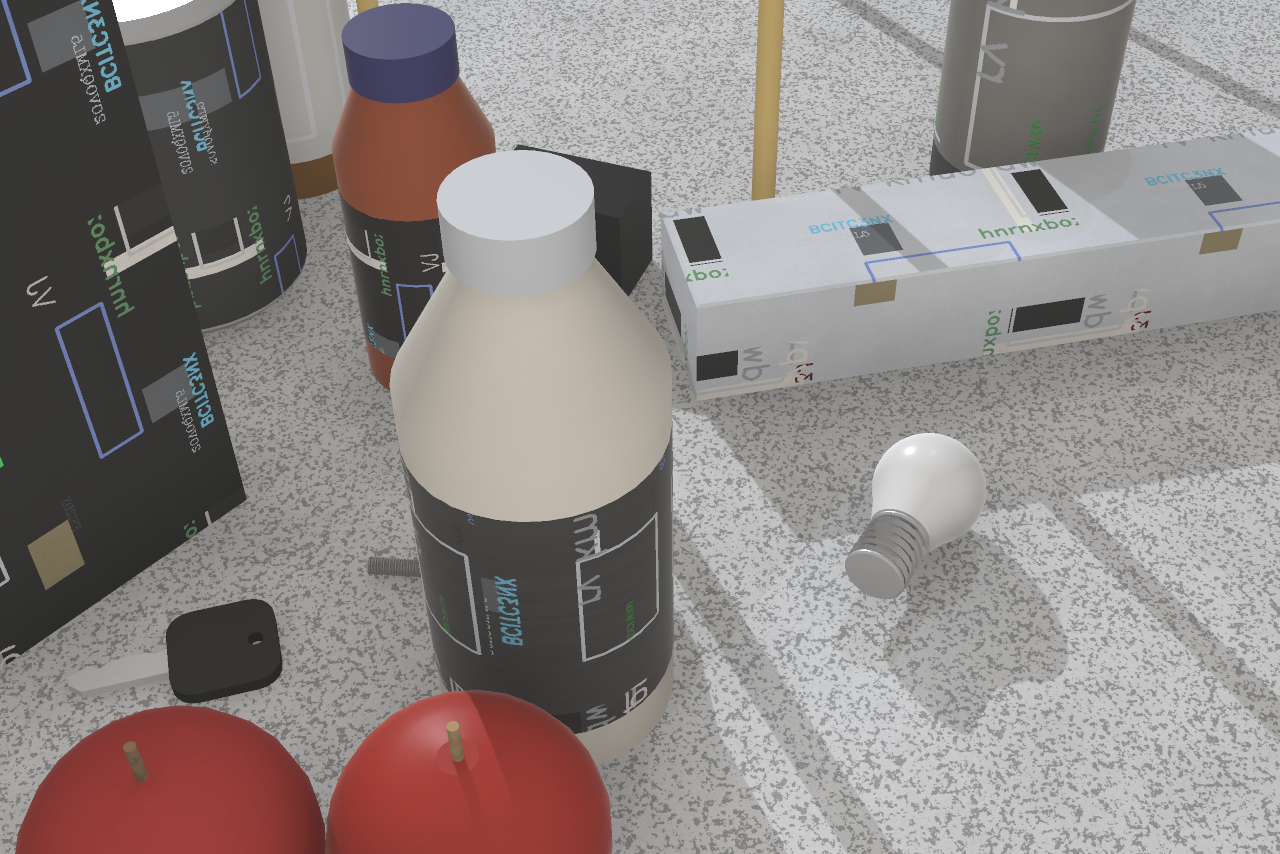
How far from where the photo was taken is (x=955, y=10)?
0.511 metres

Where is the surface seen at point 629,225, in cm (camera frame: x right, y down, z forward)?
(-0.3, -6.4, 49.7)

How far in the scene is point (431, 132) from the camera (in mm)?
422

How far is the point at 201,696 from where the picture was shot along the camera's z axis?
39.6 cm

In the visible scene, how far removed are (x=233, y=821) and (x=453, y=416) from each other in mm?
91

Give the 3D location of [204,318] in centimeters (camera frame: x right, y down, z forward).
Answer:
(-13.7, -3.4, 49.5)

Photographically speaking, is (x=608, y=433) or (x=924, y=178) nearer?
(x=608, y=433)

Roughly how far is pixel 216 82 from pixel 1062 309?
0.260 meters

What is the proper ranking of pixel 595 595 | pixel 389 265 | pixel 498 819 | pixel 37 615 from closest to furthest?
pixel 498 819, pixel 595 595, pixel 37 615, pixel 389 265

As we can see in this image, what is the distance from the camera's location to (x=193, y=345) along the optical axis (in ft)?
1.332

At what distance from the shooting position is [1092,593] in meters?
0.418

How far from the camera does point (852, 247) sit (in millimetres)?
469

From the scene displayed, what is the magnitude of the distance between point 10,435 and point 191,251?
0.118 metres

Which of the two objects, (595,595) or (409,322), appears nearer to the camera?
(595,595)

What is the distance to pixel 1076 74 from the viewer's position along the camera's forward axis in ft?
1.641

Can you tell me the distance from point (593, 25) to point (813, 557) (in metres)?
0.301

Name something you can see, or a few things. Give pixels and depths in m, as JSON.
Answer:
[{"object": "bottle", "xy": [400, 162], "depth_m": 0.423}, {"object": "bulb", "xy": [915, 510], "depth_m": 0.408}]

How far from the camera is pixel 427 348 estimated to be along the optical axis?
31.5 centimetres
